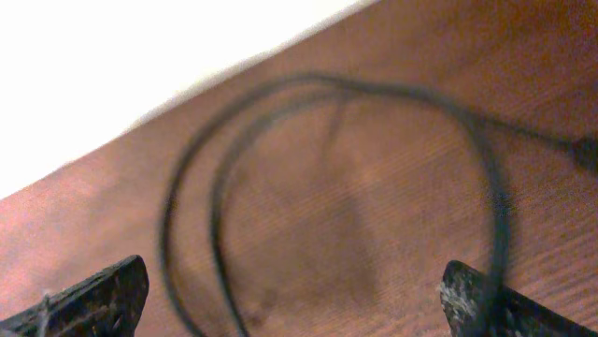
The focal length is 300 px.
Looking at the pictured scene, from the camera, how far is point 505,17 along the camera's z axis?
0.215m

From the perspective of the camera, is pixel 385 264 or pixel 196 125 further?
pixel 196 125

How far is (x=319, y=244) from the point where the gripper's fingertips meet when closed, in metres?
0.093

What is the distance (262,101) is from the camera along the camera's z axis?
242mm

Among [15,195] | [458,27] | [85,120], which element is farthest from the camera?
[15,195]

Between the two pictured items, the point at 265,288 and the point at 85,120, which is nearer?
the point at 265,288

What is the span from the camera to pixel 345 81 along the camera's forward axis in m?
0.228

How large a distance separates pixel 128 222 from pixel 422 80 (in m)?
0.240

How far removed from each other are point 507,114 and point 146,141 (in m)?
0.269

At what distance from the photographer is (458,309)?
0.086 metres

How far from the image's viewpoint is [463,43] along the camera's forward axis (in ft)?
0.705

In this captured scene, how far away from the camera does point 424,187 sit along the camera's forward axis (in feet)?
0.599

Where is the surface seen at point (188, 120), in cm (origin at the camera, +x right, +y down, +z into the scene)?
(-9.1, -3.9, 25.5)

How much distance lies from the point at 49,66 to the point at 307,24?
0.623ft

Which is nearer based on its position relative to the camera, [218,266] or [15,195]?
[218,266]

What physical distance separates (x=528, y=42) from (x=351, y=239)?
0.178 meters

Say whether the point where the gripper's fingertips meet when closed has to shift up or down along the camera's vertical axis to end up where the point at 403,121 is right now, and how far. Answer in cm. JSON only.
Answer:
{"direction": "up", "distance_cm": 6.6}

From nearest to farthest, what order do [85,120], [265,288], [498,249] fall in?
[498,249] → [265,288] → [85,120]

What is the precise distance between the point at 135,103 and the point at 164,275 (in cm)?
14.2

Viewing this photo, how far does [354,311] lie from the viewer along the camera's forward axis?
166 mm

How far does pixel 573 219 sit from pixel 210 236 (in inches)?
8.26

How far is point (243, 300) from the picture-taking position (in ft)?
0.603

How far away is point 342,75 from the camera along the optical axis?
232 millimetres

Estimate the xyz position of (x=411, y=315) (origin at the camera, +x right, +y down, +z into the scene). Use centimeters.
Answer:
(6.1, 7.7, 15.8)

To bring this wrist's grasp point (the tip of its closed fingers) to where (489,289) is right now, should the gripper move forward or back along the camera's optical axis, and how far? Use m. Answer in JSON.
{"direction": "back", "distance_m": 0.021}

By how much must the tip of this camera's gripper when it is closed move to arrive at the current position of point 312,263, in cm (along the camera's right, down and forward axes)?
(1.0, 2.3, 8.7)

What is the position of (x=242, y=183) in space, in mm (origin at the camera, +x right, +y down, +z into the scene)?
(-38, 11, 217)
